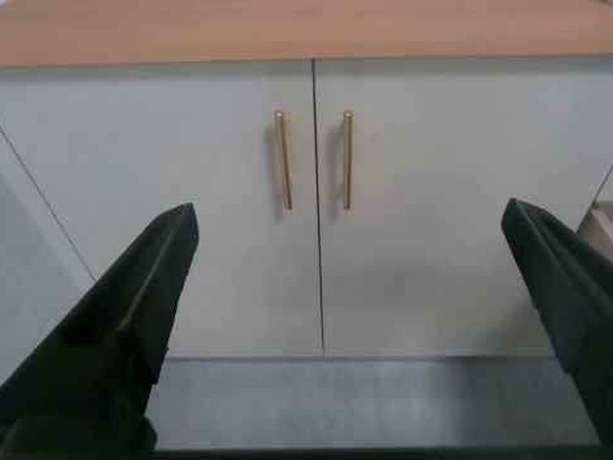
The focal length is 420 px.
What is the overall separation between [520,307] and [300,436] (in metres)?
0.54

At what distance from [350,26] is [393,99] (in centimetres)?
9.5

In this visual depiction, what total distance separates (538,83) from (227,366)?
877 millimetres

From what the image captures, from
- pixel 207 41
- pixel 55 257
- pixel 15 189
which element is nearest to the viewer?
pixel 207 41

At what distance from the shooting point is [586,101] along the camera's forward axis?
0.48 meters

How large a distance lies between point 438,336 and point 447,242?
291mm

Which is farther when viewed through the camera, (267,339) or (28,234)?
(267,339)

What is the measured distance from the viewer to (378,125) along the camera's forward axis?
1.677 ft

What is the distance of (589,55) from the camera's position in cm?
44.0

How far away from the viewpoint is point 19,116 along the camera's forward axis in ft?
1.66

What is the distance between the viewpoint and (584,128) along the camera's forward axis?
0.51 meters

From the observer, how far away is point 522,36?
0.44 meters

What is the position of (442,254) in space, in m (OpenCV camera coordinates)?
(0.225, 0.042, 0.677)

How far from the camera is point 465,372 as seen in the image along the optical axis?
97.3 cm

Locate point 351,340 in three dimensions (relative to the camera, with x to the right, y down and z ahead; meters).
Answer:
(0.096, 0.234, 0.870)

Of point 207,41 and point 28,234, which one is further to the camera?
point 28,234

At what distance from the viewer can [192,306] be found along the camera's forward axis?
0.77m

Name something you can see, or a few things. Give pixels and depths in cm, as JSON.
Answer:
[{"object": "cabinet doors", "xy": [170, 192], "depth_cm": 58.6}]
